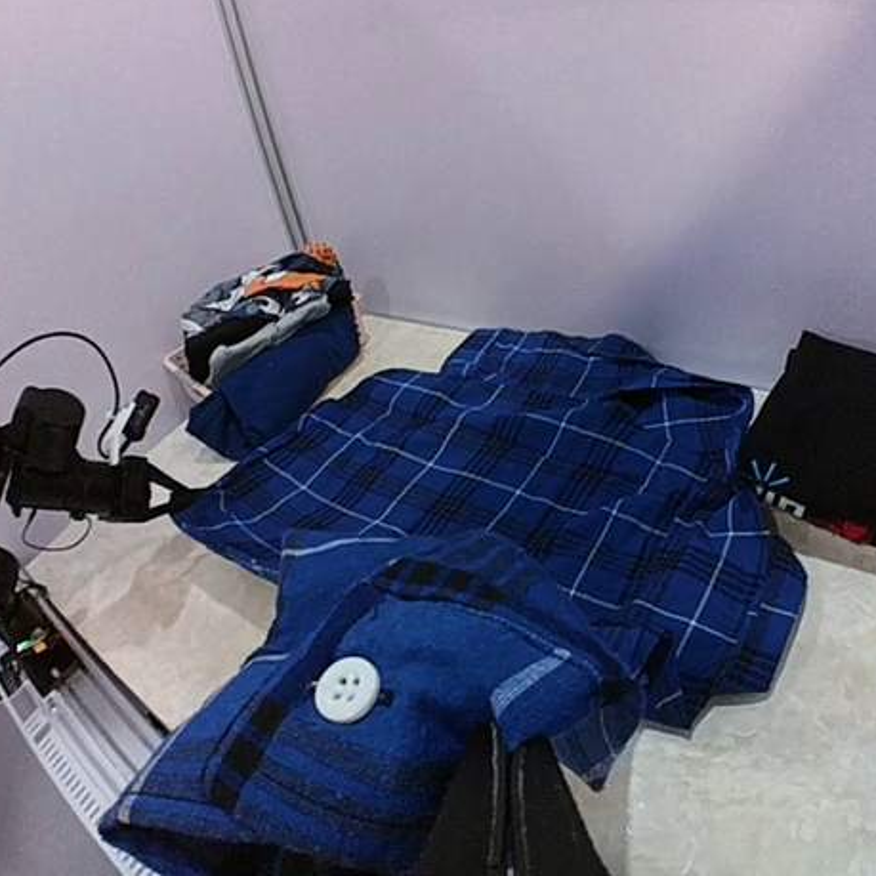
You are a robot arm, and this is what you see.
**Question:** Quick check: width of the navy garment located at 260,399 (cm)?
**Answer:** 10.5 cm

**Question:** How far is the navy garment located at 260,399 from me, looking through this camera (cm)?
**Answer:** 86.4 cm

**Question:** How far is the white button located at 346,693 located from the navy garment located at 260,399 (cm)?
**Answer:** 82.7 cm

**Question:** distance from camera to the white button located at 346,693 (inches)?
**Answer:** 3.9 in

